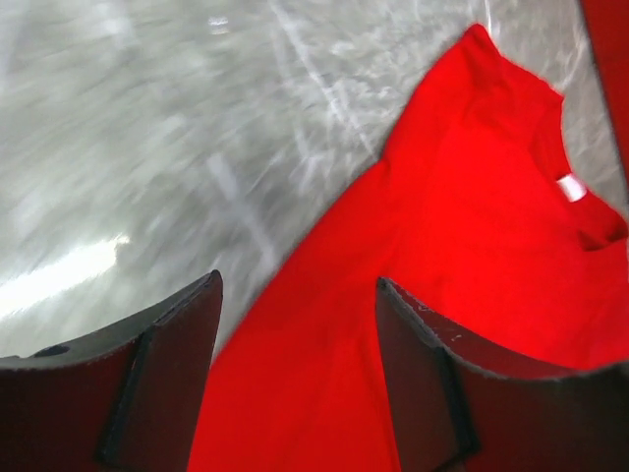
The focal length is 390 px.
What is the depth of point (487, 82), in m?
0.326
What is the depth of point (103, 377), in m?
0.067
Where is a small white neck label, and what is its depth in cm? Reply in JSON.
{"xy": [570, 187], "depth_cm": 35.7}
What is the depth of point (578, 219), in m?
0.376
